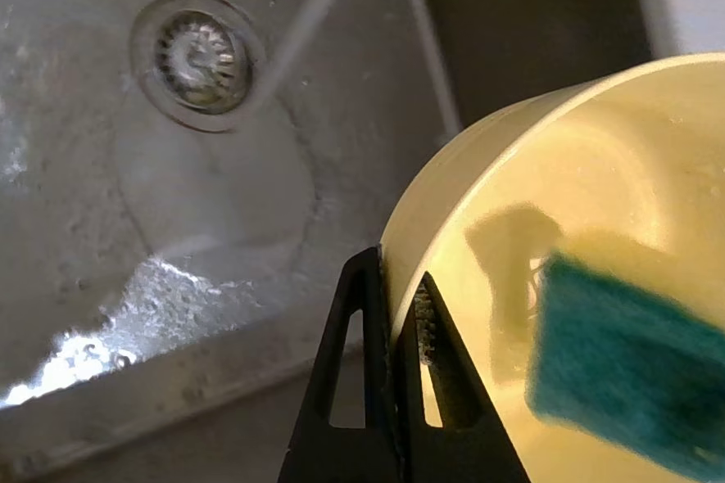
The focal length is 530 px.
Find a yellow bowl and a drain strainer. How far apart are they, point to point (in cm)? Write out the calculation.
Yellow bowl: at (536, 171), depth ≈ 16.5 cm
Drain strainer: at (198, 52), depth ≈ 43.3 cm
Offset across the image ≈ 23.4 cm
Depth offset = 43.3 - 16.5 = 26.8 cm
Straight-line distance = √(offset across the image² + depth offset²) = √(23.4² + 26.8²) = 35.6 cm
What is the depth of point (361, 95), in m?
0.495
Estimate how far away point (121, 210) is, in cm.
40.0
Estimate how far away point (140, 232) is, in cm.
40.5
